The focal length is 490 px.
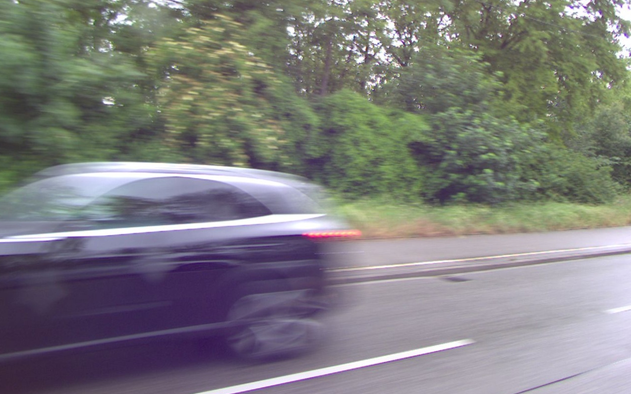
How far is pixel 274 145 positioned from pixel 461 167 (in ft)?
20.9

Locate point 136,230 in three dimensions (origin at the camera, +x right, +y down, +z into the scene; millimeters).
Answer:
(-1392, 251, 3723)

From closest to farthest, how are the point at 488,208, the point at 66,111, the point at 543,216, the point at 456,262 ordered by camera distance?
1. the point at 456,262
2. the point at 66,111
3. the point at 488,208
4. the point at 543,216

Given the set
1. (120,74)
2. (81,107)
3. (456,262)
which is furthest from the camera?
(81,107)

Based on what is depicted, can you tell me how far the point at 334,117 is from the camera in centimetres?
1761

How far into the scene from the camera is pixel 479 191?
1669 centimetres

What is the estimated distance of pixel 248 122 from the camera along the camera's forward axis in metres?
13.6

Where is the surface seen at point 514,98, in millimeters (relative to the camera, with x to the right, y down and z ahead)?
(9596, -4549, 23967)

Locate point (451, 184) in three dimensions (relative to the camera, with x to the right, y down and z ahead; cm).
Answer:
(462, -43, 1685)

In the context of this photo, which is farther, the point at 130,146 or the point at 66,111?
the point at 130,146

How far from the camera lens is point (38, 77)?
1084 cm

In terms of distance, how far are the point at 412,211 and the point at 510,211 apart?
4.79 metres

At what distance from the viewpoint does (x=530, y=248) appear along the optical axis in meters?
12.0

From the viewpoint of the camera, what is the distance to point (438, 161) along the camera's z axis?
1645 centimetres

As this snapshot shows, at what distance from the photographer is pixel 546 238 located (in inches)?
555

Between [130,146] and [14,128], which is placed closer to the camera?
[14,128]

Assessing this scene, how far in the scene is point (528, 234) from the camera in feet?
48.1

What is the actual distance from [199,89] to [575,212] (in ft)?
48.8

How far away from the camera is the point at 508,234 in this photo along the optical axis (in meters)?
14.4

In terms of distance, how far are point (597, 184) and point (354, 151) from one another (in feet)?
40.9

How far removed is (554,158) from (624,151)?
16.3 meters

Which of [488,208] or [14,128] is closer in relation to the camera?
[14,128]

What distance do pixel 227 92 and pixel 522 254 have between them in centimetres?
868
